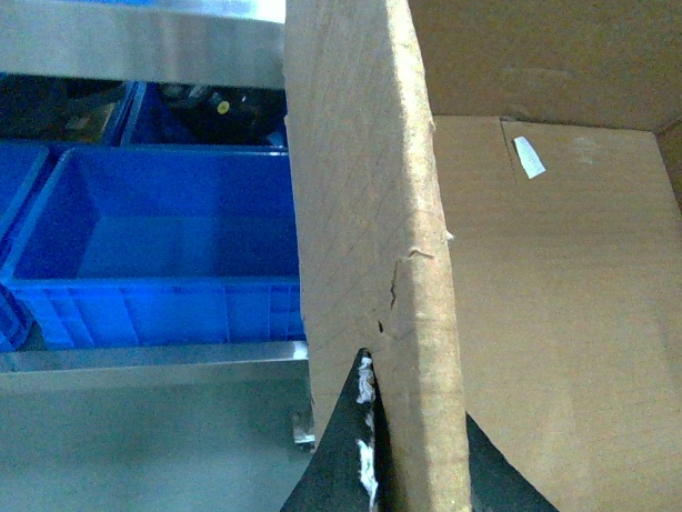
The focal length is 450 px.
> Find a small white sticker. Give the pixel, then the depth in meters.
(528, 156), 0.32 m
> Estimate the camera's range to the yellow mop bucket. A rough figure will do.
The camera can't see the yellow mop bucket from here.
